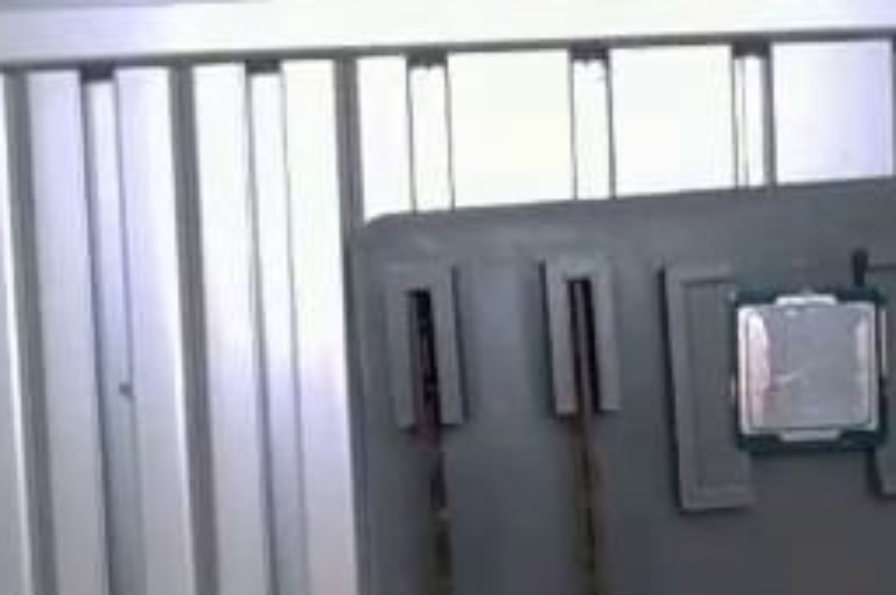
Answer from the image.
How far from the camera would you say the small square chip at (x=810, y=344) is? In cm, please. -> Close to 31.8 cm.
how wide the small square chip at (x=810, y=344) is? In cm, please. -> Around 3.4 cm, I'd say.
